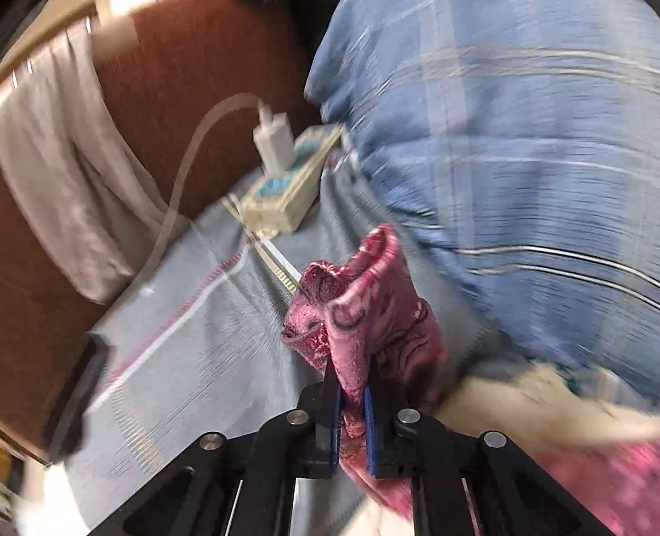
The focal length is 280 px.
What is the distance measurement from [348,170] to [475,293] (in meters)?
0.183

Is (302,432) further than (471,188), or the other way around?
(471,188)

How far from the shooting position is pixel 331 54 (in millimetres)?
257

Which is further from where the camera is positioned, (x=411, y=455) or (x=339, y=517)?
(x=339, y=517)

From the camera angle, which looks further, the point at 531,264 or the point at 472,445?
the point at 531,264

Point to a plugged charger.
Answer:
(283, 180)

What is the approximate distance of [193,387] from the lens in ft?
0.609

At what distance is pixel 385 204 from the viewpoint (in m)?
0.270

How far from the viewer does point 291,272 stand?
0.818ft

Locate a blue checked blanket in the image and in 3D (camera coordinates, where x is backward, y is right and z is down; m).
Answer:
(527, 133), at (-0.152, 0.142, -0.103)

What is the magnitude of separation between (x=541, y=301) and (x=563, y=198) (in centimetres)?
8.5

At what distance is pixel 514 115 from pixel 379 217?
0.158 m

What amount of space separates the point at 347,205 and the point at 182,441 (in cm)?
25.8

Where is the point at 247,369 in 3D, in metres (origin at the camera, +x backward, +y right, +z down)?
(-0.195, -0.062, 0.075)

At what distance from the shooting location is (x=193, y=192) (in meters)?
0.297

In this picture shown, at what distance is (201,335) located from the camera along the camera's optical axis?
0.214m

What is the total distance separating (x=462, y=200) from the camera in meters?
0.213

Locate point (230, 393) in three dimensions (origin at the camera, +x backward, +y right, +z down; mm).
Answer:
(-185, -75, 91)

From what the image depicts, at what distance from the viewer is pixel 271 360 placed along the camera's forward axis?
0.659 feet
